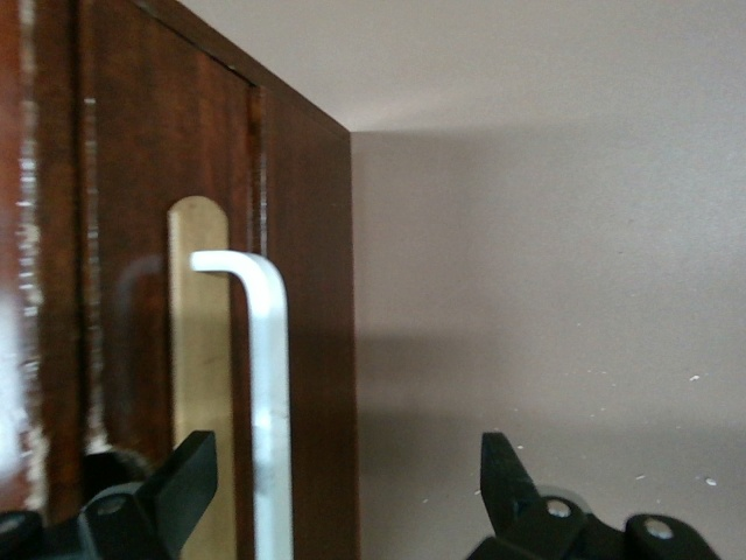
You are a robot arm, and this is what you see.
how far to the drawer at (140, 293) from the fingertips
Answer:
4in
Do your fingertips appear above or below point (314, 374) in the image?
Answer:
below
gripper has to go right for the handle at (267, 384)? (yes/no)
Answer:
no
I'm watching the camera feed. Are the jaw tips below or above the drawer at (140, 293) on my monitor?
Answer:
below
